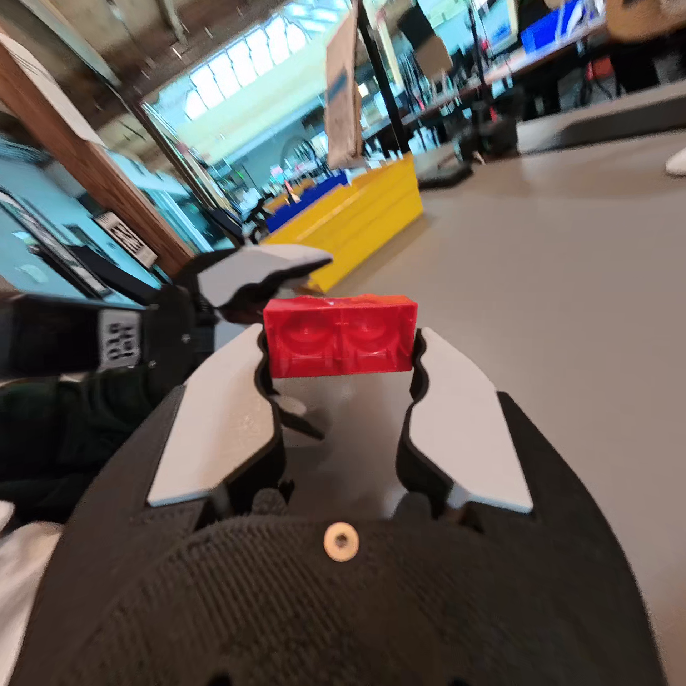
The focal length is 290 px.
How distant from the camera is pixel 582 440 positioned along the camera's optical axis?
161mm

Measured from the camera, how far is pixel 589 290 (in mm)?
235

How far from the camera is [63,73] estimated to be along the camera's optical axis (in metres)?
3.761

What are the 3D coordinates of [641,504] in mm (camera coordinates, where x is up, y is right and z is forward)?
(-74, 136, 132)

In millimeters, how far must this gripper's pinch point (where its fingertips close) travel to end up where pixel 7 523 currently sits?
360

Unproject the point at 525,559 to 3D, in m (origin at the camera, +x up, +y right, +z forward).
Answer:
(-0.039, 0.033, 0.052)

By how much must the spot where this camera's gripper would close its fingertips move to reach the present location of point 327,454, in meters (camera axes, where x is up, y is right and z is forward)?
(-0.101, -0.013, 0.098)

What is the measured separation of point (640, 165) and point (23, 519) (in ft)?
2.418

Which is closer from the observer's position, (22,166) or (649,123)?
(649,123)

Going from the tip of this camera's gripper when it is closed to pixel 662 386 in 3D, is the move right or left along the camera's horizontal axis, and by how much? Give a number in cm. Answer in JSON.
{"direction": "right", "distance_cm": 17.9}

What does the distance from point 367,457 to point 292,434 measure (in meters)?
0.091

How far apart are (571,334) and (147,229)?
197.3 cm

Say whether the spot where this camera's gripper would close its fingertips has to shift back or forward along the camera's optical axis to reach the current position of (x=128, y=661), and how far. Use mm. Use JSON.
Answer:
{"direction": "back", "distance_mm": 108}

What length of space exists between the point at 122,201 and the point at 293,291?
5.143ft

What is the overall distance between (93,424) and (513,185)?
67.9 cm

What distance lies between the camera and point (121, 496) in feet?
0.198

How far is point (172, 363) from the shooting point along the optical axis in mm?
196

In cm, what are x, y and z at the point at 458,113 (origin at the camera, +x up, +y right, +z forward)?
(178.3, 89.8, 223.5)

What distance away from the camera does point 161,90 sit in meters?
4.536

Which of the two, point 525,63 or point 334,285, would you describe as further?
point 525,63

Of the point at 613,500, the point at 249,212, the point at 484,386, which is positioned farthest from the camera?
the point at 249,212

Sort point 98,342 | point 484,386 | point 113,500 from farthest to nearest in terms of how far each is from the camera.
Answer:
1. point 98,342
2. point 484,386
3. point 113,500

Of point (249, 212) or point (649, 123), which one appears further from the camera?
point (249, 212)

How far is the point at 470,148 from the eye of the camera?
2.115 feet

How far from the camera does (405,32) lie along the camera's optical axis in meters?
2.154

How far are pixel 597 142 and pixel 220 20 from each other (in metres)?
6.402

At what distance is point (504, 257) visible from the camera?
326mm
